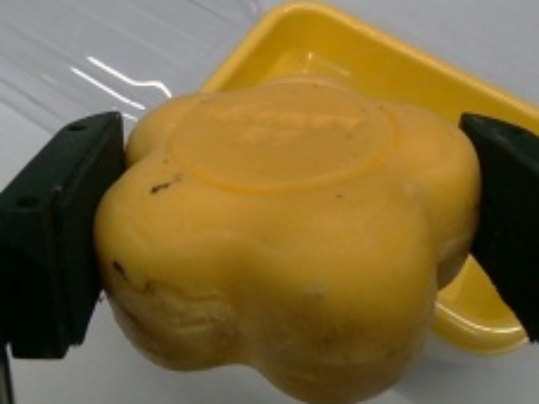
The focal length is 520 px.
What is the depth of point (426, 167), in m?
0.08
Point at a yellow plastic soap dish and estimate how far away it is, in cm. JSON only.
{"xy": [305, 39], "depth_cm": 21.6}
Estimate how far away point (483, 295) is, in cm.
17.5
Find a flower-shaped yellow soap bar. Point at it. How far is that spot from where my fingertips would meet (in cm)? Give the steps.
Where the fingertips would meet: at (284, 158), depth ~ 11.2 cm
Flower-shaped yellow soap bar: at (283, 226), depth ~ 6.8 cm
Forward = object depth - fingertip depth = 6.8 - 11.2 = -4.4 cm
Right of the fingertips ~ -0.4 cm
Down from the fingertips ~ 0.6 cm
Total distance = sqrt(forward**2 + right**2 + down**2) = sqrt((-4.4)**2 + (-0.4)**2 + 0.6**2) = 4.5 cm
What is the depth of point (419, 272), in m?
0.07
